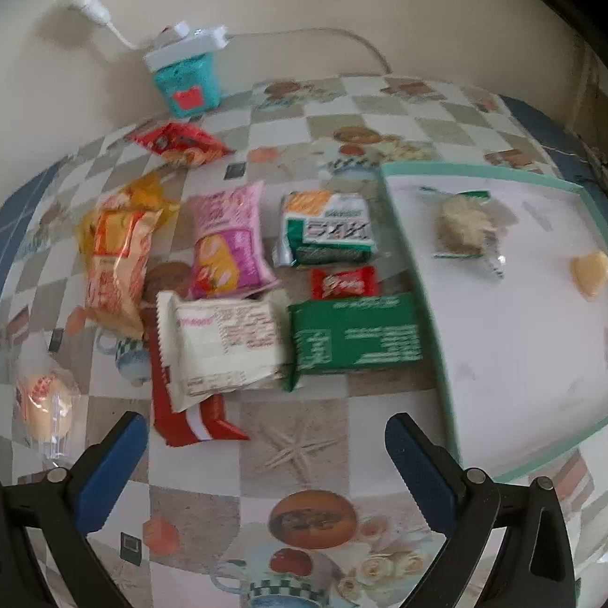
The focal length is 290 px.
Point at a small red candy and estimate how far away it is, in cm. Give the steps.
Location: (345, 281)
Edge pixels: (310, 284), (377, 280)
Span in pixels = √((377 - 310)² + (284 - 280)²) = 67 px
Physical span ≈ 4.3 cm
Distance = focal length · physical span / span in pixels = 290 · 4.3 / 67 = 18.6 cm
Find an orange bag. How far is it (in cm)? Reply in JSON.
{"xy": [118, 261], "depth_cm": 17.9}
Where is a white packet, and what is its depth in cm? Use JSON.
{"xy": [225, 341], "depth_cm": 14.9}
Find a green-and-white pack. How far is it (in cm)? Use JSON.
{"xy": [329, 229], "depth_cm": 17.4}
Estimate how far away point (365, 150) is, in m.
0.23
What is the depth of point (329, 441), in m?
0.15
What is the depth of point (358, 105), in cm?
26.0
